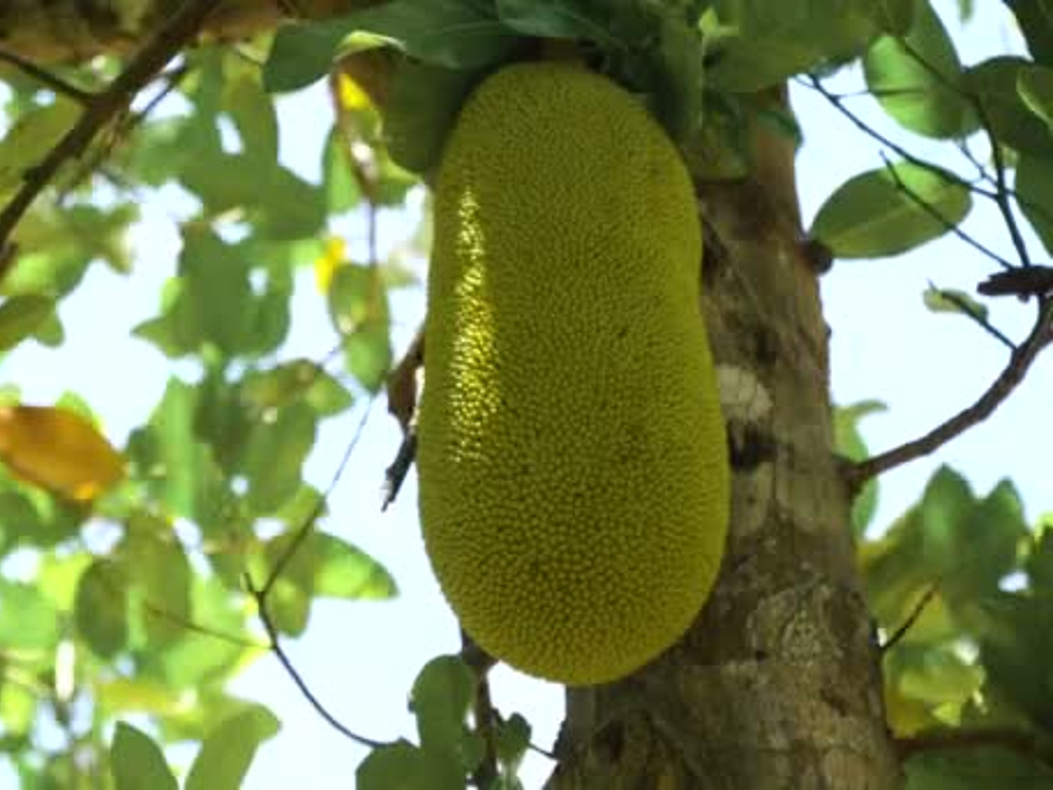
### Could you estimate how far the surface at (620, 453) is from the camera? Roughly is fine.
2.0 m

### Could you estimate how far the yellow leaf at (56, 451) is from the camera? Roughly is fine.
3.0 m

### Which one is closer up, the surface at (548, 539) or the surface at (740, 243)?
the surface at (548, 539)

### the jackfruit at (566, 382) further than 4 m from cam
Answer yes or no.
no

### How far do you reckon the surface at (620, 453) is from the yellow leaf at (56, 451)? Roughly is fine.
1.1 m

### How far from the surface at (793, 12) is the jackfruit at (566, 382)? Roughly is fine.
0.4 m

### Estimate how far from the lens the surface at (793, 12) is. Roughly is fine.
2.2 m

